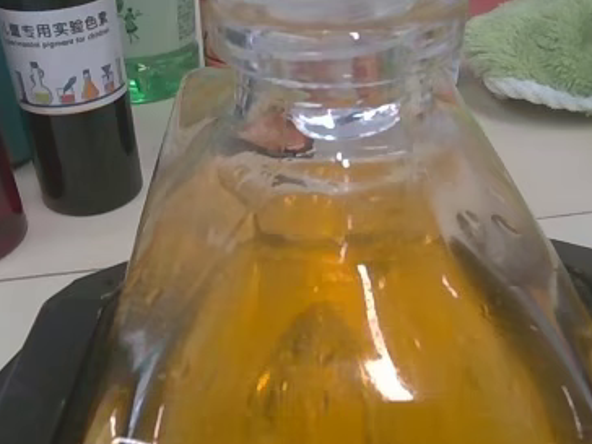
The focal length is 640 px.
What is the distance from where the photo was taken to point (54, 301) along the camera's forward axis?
6.9 cm

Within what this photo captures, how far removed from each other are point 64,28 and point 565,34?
210 millimetres

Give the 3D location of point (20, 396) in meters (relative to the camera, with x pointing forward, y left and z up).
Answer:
(0.060, 0.026, -0.017)

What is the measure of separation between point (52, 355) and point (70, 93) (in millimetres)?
162

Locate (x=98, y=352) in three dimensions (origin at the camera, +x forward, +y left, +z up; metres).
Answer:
(0.065, 0.020, -0.013)

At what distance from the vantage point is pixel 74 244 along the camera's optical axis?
22.4 centimetres

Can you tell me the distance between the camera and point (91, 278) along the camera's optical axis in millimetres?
73

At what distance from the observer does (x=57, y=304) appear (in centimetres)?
6.9

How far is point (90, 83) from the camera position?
0.209m

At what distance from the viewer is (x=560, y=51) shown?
28.1cm

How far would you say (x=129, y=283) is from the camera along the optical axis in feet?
0.237

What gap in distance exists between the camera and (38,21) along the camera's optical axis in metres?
0.193

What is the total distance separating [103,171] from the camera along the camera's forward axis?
0.749ft

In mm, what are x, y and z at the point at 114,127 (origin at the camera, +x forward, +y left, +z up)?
(224, 64, 33)
